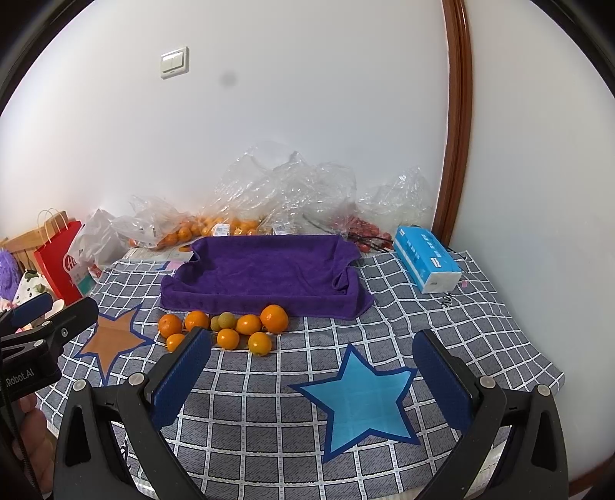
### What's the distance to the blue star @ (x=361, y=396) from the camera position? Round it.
Roughly 26 cm.

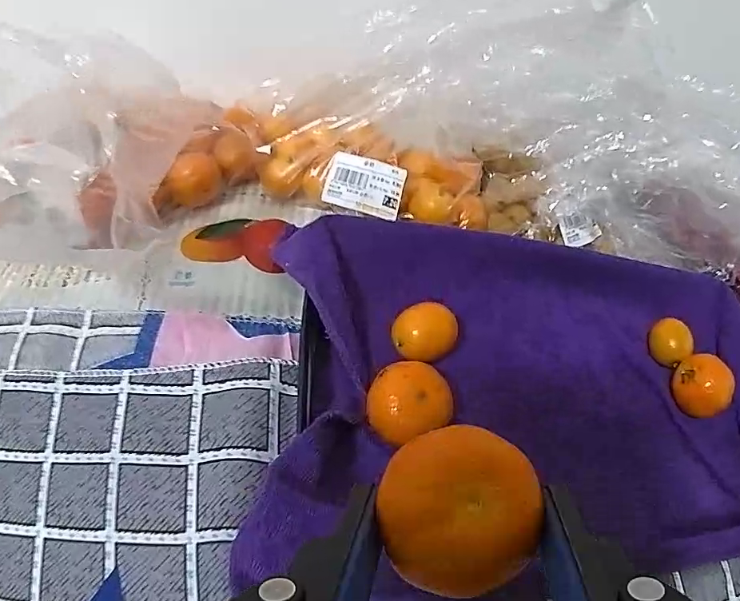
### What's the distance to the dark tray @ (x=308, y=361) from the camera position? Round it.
Roughly 23 cm.

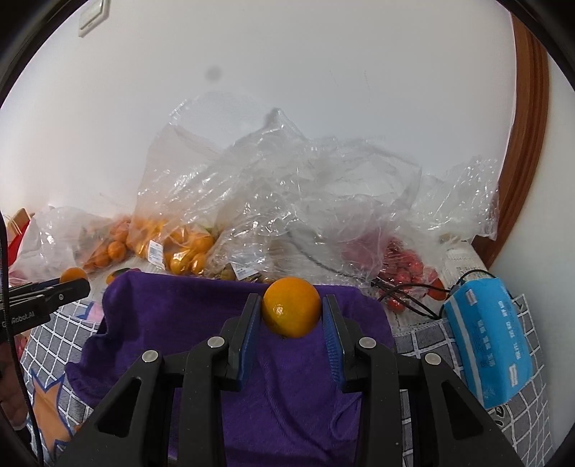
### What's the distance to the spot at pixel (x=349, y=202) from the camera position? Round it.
Roughly 19 cm.

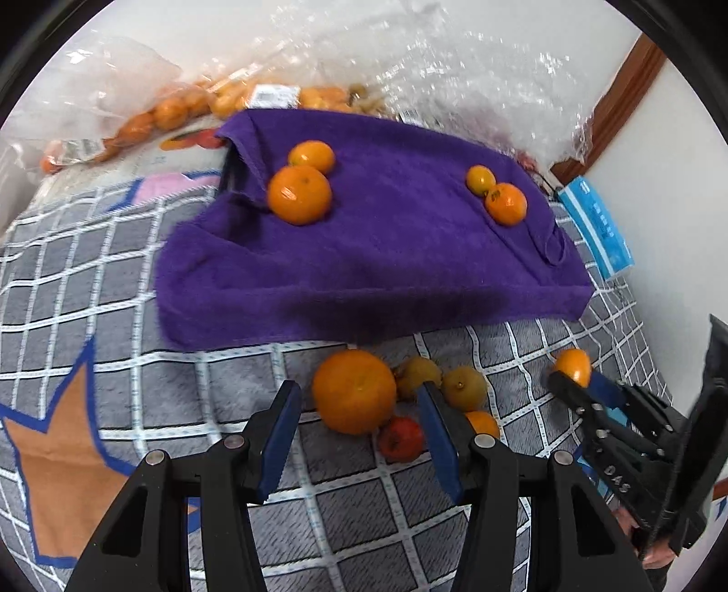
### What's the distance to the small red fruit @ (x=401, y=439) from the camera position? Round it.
Roughly 12 cm.

